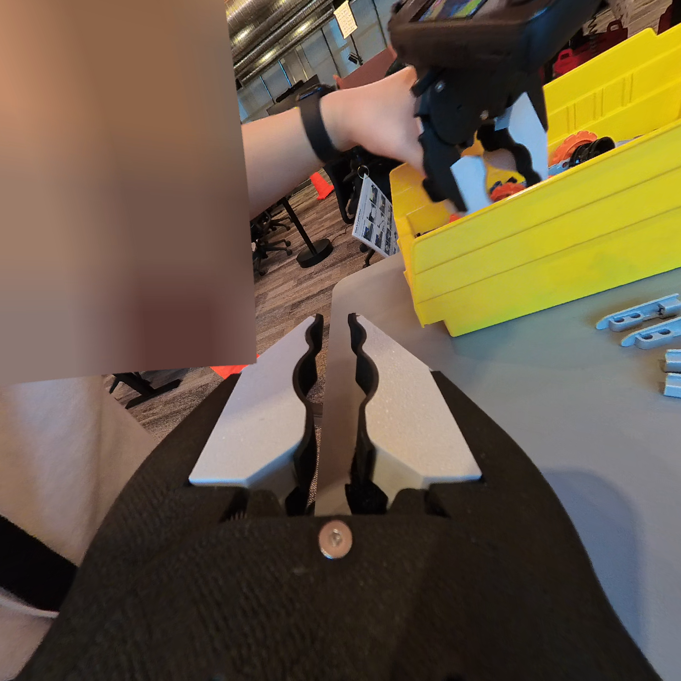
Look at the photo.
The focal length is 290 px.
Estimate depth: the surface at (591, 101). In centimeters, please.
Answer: Roughly 28.1 cm
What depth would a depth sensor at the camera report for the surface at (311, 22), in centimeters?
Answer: Roughly 495.8 cm
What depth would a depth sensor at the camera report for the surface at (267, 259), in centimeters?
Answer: Roughly 356.2 cm
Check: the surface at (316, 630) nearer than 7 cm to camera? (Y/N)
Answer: Y
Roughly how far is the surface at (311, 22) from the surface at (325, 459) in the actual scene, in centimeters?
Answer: Roughly 736.4 cm
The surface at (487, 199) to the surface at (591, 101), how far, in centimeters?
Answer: Roughly 17.1 cm
